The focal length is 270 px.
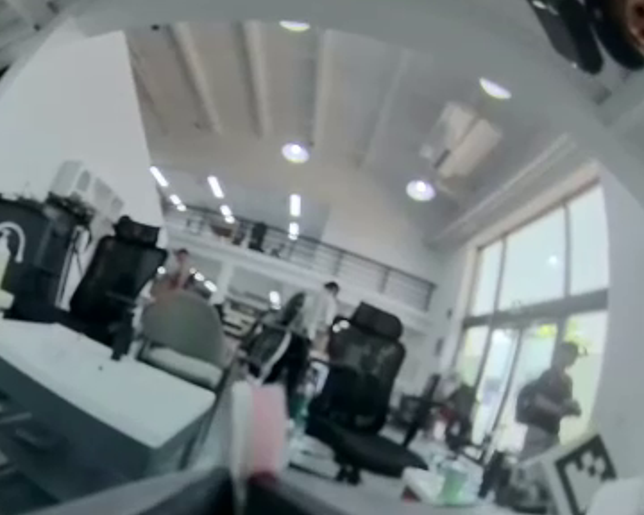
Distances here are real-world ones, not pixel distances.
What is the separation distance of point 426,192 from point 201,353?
20.606 ft

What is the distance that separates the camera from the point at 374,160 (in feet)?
23.273

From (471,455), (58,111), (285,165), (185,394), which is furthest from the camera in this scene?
(285,165)

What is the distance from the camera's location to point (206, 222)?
6.529 m

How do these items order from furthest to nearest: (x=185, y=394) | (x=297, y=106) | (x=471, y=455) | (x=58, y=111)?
(x=297, y=106) > (x=471, y=455) > (x=58, y=111) > (x=185, y=394)

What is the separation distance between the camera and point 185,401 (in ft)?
1.857

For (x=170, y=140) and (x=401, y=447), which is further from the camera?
(x=170, y=140)

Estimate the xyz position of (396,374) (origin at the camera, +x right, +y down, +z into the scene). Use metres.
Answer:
(0.468, 0.663, 1.542)

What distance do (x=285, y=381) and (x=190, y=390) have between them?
6.746 ft

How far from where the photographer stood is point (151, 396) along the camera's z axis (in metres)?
0.503

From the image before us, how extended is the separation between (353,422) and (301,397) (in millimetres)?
1355

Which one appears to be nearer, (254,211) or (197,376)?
(197,376)

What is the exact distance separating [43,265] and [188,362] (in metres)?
1.084

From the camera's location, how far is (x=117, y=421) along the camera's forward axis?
32.0cm

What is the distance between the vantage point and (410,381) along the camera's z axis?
6143 millimetres

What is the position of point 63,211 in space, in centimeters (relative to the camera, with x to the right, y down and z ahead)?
(-149.7, -39.4, 119.3)

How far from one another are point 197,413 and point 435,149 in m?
5.918

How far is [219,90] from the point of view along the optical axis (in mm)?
5898

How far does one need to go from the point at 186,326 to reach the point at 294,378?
5.928 ft

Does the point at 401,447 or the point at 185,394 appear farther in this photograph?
the point at 401,447

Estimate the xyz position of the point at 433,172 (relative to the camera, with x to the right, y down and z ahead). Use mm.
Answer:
(2513, -1931, 6357)

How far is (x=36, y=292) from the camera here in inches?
38.11

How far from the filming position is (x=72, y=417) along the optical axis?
30.1 cm
